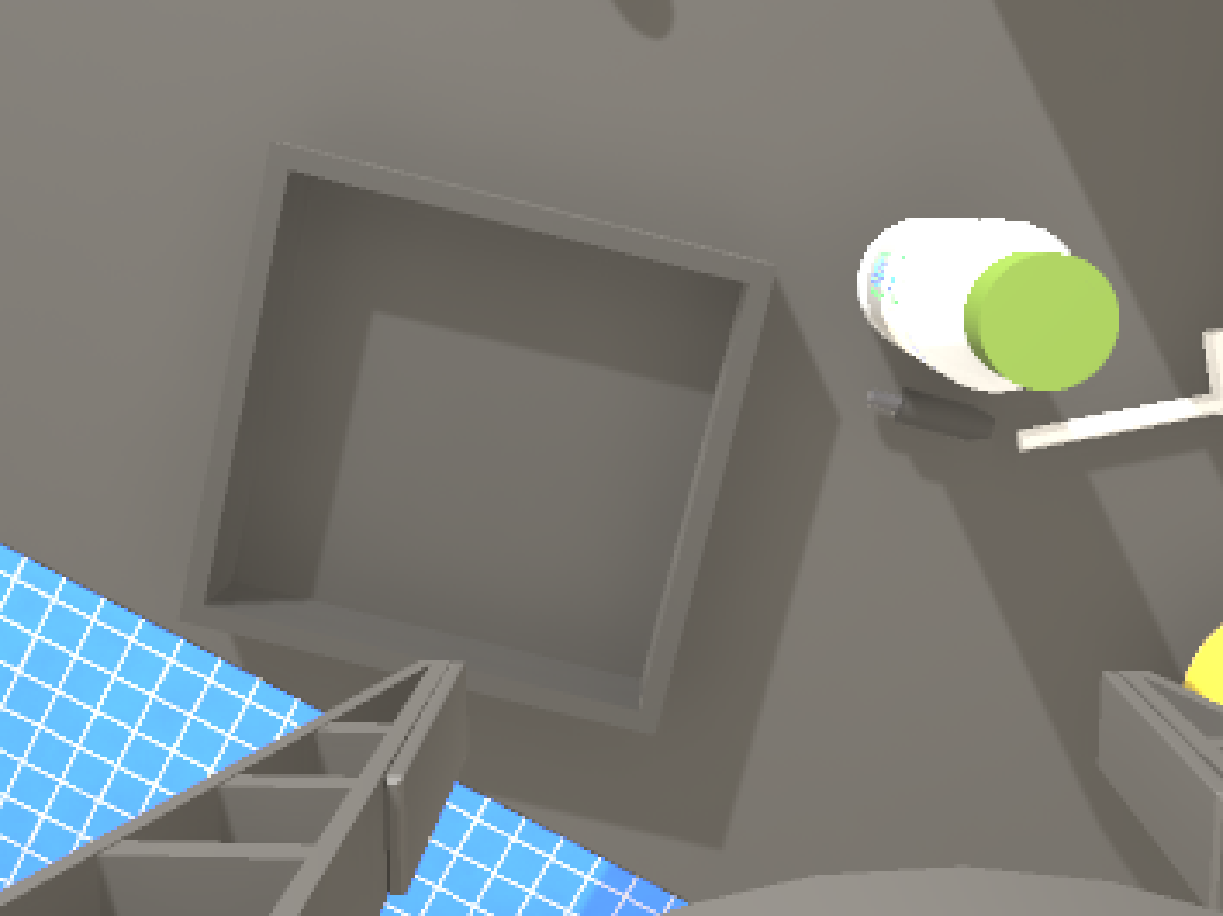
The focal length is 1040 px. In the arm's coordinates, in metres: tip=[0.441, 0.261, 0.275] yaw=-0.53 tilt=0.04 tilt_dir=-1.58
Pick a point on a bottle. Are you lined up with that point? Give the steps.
Bottle: pixel (989, 302)
Where the gripper would land: (711, 383)
Gap right in the image ≈ 0.056 m
Gap up in the image ≈ 0.037 m
Image right, in the arm's axes = (cos(yaw), sin(yaw)) = (cos(-0.53), sin(-0.53)) = (0.863, -0.506)
Image up, in the arm's axes = (-sin(yaw), cos(yaw)) = (0.506, 0.863)
Move = gap right × image right + gap up × image up = 0.056 × (0.863, -0.506) + 0.037 × (0.506, 0.863) = (0.067, 0.004) m
Target = tip + move = (0.441, 0.261) + (0.067, 0.004) = (0.508, 0.265) m
Length of the move = √(0.067² + 0.004²) = 0.067 m
Lined up (within 0.02 m)? 0.067 ≥ 0.02, so no
